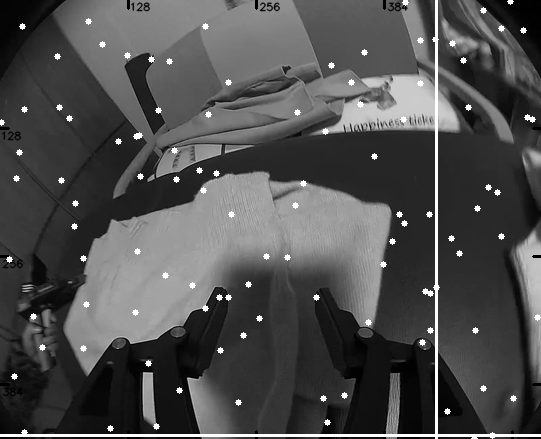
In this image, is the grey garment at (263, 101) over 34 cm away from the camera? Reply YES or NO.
YES.
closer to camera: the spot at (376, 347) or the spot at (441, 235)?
The spot at (376, 347).
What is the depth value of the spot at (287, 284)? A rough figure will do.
Approx. 15 cm.
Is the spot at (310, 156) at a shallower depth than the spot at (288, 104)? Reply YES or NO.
YES.
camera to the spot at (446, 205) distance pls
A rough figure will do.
Approx. 14 cm.
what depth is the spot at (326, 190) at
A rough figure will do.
Approx. 19 cm.
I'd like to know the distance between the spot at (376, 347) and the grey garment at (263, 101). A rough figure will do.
Approx. 67 cm.
